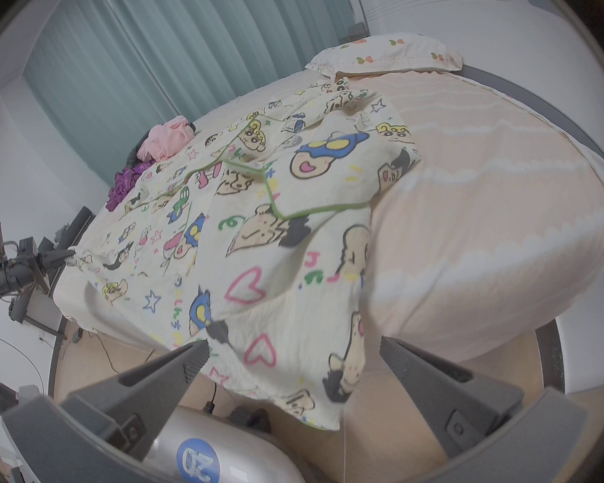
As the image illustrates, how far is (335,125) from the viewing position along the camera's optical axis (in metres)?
0.18

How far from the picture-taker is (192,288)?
4.91 inches

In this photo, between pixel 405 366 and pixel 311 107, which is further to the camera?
pixel 311 107

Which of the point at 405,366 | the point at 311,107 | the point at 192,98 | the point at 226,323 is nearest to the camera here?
the point at 405,366

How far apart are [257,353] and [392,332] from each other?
8.5 cm

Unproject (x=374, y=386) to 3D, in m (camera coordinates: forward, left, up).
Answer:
(0.353, -0.183, -0.350)

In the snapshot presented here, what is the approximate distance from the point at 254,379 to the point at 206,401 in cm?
57.6

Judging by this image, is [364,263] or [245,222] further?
[245,222]

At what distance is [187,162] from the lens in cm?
33.4

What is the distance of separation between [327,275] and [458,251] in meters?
0.08

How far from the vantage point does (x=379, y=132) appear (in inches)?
6.47

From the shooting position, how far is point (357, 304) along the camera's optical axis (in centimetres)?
8.7

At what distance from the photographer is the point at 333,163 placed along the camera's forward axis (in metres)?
0.11

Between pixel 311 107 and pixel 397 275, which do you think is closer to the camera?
pixel 397 275

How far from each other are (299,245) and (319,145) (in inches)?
2.89

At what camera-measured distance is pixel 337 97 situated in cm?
20.5

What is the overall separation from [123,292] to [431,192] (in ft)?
1.09

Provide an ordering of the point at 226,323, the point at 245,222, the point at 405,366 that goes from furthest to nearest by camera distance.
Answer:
the point at 245,222
the point at 226,323
the point at 405,366

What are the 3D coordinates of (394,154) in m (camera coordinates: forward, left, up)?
(0.118, -0.067, 0.063)

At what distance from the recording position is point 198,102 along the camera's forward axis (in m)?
1.22

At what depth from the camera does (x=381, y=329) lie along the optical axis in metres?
0.10

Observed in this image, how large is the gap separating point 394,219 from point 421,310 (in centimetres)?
5.9

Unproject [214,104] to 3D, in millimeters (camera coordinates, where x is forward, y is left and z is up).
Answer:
(1265, 738, 1206)
